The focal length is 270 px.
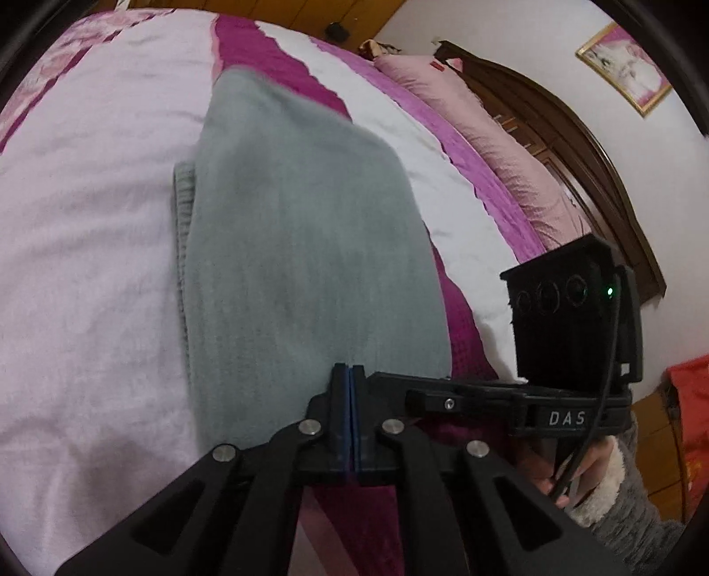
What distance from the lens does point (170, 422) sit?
0.242 feet

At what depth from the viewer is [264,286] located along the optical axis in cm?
11.5

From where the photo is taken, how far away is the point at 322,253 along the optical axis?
13.8 cm

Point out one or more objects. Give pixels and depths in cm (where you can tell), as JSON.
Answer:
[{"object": "grey pants", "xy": [306, 231], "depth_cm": 13.7}, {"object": "bedspread", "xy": [89, 248]}]

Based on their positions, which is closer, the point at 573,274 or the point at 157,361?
the point at 157,361

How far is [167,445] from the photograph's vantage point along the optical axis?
0.225 feet

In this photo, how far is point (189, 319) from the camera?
0.09 m

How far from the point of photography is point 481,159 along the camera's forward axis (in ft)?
2.49

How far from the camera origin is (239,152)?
0.13m

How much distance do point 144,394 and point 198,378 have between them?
0.02 m

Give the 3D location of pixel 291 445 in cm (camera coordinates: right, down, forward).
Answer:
(-1.5, 4.1, 6.9)

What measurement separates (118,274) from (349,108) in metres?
0.38

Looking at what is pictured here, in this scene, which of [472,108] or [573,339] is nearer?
[573,339]

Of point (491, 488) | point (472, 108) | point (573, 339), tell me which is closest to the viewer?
point (491, 488)

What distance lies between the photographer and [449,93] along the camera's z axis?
2.944 ft

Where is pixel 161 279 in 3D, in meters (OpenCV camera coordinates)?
(-0.079, -0.010, 0.099)

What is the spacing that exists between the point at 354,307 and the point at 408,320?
0.118ft

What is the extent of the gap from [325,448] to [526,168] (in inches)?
41.78
